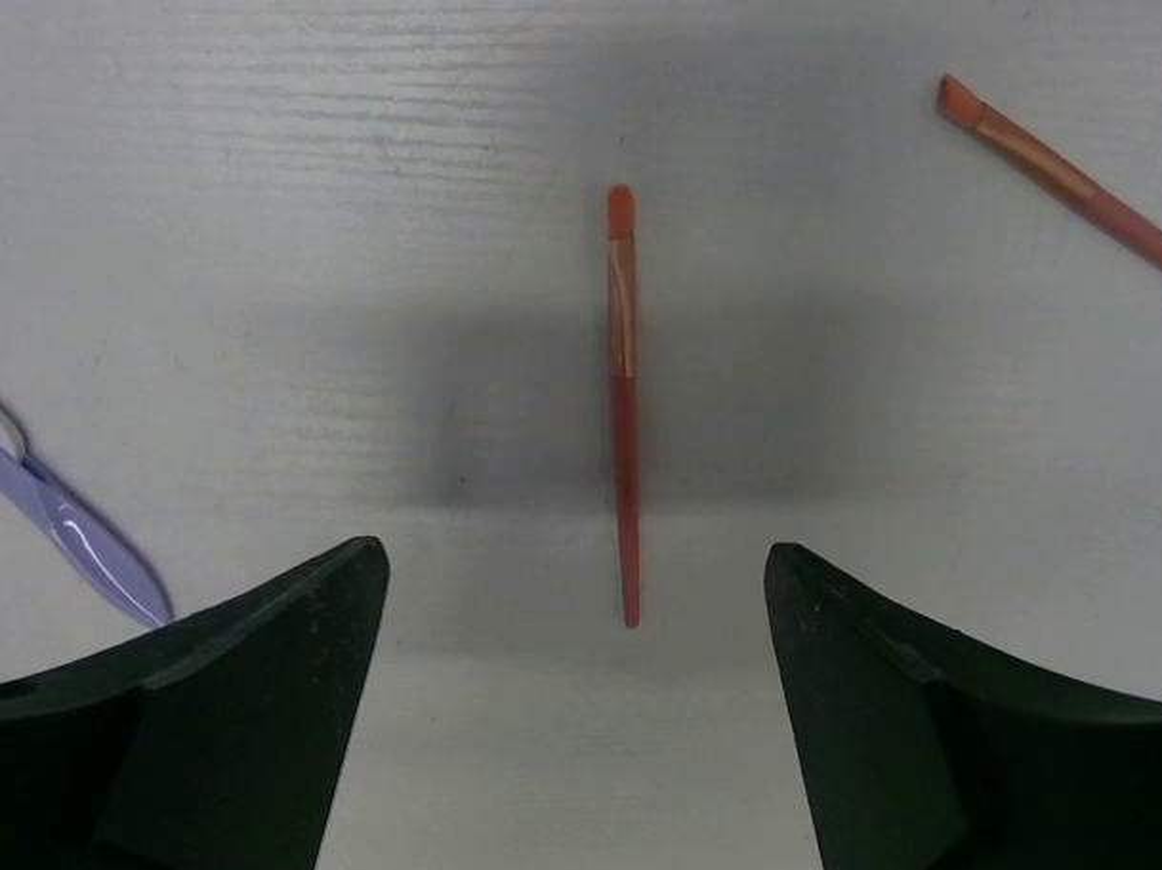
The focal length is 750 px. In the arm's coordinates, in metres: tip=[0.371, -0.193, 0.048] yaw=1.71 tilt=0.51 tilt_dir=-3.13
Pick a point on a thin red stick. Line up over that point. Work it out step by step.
Thin red stick: at (624, 401)
Spot straight below the gripper: (571, 496)
Gap right in the picture ≈ 0.012 m
Gap up in the picture ≈ 0.025 m
Picture right, in the arm's axes = (cos(yaw), sin(yaw)) = (cos(1.71), sin(1.71)) = (-0.139, 0.990)
Picture up, in the arm's axes = (-sin(yaw), cos(yaw)) = (-0.990, -0.139)
Move = gap right × picture right + gap up × picture up = 0.012 × (-0.139, 0.990) + 0.025 × (-0.990, -0.139) = (-0.026, 0.008) m
New position = tip + move = (0.371, -0.193) + (-0.026, 0.008) = (0.345, -0.185) m
Length of the move = √((-0.026)² + 0.008²) = 0.027 m
Lined up to begin with (within 0.02 m)? 0.027 ≥ 0.02, so no
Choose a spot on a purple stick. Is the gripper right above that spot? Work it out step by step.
Purple stick: at (77, 540)
Spot straight below the gripper: (571, 496)
Gap right in the picture ≈ -0.118 m
Gap up in the picture ≈ -0.010 m
Picture right, in the arm's axes = (cos(yaw), sin(yaw)) = (cos(1.71), sin(1.71)) = (-0.139, 0.990)
Picture up, in the arm's axes = (-sin(yaw), cos(yaw)) = (-0.990, -0.139)
Move = gap right × picture right + gap up × picture up = -0.118 × (-0.139, 0.990) + (-0.010) × (-0.990, -0.139) = (0.026, -0.115) m
New position = tip + move = (0.371, -0.193) + (0.026, -0.115) = (0.397, -0.308) m
Length of the move = √(0.026² + (-0.115)²) = 0.118 m
Lined up (within 0.02 m)? 0.118 ≥ 0.02, so no
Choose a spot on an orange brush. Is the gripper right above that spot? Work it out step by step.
Orange brush: at (1079, 187)
Spot straight below the gripper: (571, 496)
Gap right in the picture ≈ 0.104 m
Gap up in the picture ≈ 0.069 m
Picture right, in the arm's axes = (cos(yaw), sin(yaw)) = (cos(1.71), sin(1.71)) = (-0.139, 0.990)
Picture up, in the arm's axes = (-sin(yaw), cos(yaw)) = (-0.990, -0.139)
Move = gap right × picture right + gap up × picture up = 0.104 × (-0.139, 0.990) + 0.069 × (-0.990, -0.139) = (-0.083, 0.093) m
New position = tip + move = (0.371, -0.193) + (-0.083, 0.093) = (0.288, -0.100) m
Length of the move = √((-0.083)² + 0.093²) = 0.125 m
Lined up (within 0.02 m)? 0.125 ≥ 0.02, so no
